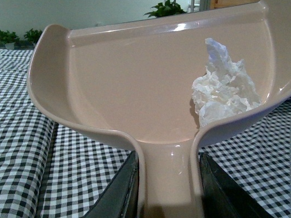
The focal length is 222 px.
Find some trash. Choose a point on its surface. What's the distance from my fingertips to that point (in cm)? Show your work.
Where the fingertips would meet: at (168, 159), depth ≈ 10.2 cm
Trash: at (223, 90), depth ≈ 15.4 cm
Ahead = object depth - fingertip depth = 15.4 - 10.2 = 5.2 cm
Right of the fingertips ≈ 4.4 cm
Down from the fingertips ≈ -3.7 cm
Total distance = √(ahead² + right² + down²) = √(5.2² + 4.4² + (-3.7)²) = 7.8 cm
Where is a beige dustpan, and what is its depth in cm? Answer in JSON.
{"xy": [127, 76], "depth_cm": 19.7}
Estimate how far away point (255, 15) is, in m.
0.204
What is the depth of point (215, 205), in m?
0.078
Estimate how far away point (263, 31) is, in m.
0.197
